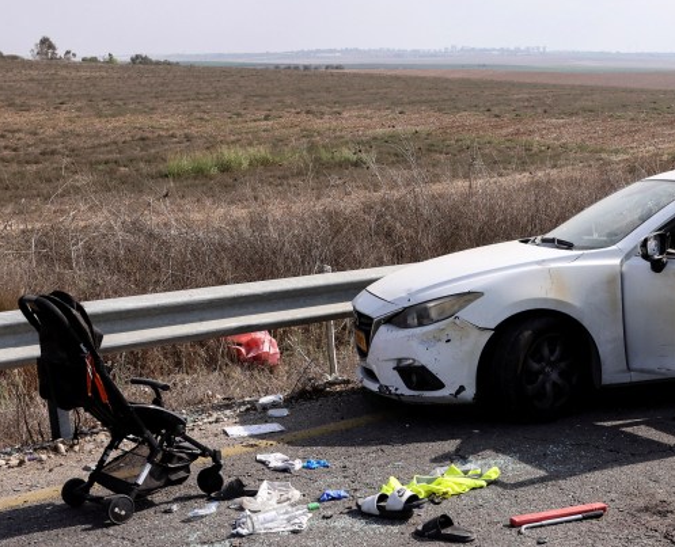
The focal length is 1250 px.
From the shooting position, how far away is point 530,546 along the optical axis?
5.53m

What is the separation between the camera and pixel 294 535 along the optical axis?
5.84 meters

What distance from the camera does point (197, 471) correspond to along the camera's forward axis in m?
6.98

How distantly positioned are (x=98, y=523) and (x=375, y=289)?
2734 mm

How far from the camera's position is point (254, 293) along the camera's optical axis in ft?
28.6

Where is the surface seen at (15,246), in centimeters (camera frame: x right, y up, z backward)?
(-275, 23, -1107)

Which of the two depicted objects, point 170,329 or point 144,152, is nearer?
point 170,329

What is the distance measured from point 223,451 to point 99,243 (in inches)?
170

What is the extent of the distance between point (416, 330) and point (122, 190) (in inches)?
845

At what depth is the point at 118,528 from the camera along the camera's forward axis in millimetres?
6058

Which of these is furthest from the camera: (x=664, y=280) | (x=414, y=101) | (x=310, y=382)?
(x=414, y=101)

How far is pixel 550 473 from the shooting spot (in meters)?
6.60

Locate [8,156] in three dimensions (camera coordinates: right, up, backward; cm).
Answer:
(-968, 344, -3832)

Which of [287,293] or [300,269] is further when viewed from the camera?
[300,269]

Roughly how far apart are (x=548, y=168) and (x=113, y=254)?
1987 centimetres

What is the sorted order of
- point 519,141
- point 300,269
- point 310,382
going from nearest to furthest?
point 310,382 → point 300,269 → point 519,141

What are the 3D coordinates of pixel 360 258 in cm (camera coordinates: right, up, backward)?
(23, 15, -1236)

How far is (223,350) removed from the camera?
9879mm

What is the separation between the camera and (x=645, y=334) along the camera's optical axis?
7663 mm

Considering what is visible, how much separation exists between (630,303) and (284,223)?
550 centimetres

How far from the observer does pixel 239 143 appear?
1639 inches

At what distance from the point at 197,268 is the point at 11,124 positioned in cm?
4138
